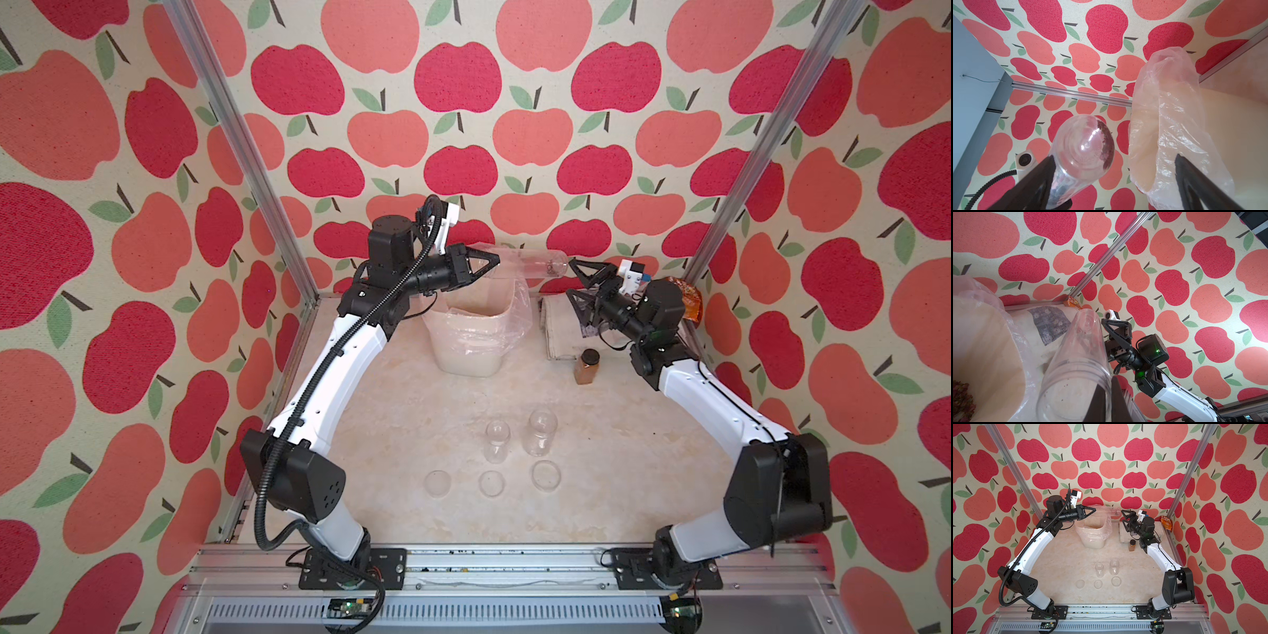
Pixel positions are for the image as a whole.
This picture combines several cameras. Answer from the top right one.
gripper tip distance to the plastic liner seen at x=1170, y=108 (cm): 14.4
